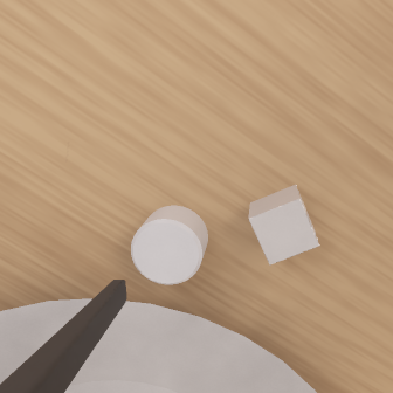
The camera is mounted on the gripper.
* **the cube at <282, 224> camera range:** 16 cm
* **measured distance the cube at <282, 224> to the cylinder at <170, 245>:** 5 cm
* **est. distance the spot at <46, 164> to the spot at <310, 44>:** 12 cm
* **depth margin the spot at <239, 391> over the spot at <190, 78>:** 3 cm
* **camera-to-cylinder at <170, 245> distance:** 17 cm
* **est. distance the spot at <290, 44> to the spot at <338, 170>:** 6 cm
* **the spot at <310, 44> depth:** 16 cm
